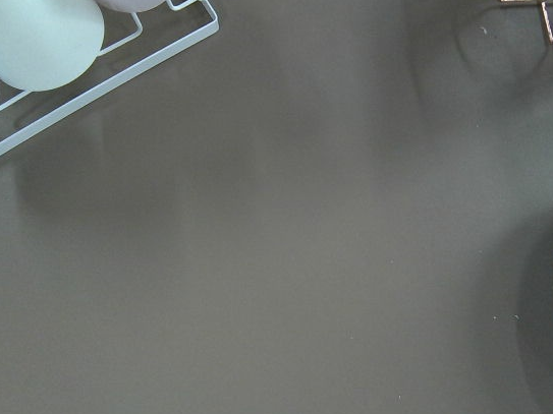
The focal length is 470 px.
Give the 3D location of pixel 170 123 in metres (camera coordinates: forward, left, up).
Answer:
(0.380, 0.084, 0.066)

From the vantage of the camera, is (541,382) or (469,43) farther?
(469,43)

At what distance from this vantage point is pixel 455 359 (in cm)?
35.4

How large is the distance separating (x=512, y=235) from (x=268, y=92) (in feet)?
0.748

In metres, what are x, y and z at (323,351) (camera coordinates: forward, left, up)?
(0.352, -0.035, -0.108)

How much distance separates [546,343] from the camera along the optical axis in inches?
14.15

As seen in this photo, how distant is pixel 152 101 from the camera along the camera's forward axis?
1.258ft

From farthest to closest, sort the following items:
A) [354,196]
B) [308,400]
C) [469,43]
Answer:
[469,43] → [354,196] → [308,400]

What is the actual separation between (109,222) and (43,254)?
2.10 inches

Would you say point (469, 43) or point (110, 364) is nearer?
point (110, 364)

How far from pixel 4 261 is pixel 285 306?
21.2cm

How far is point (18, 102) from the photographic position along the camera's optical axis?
1.237ft

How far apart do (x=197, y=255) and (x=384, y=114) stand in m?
0.189

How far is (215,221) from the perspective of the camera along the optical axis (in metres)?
0.367

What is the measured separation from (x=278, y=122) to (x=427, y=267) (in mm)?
164

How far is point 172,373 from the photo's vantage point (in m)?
0.345

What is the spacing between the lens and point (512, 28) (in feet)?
1.334

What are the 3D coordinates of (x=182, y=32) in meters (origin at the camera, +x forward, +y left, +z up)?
(0.395, 0.077, 0.144)

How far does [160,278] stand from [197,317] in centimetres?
4.1

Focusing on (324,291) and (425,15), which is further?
(425,15)

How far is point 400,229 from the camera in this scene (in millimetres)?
371

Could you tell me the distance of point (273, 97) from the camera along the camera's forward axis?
387mm

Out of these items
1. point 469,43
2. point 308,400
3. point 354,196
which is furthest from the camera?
point 469,43
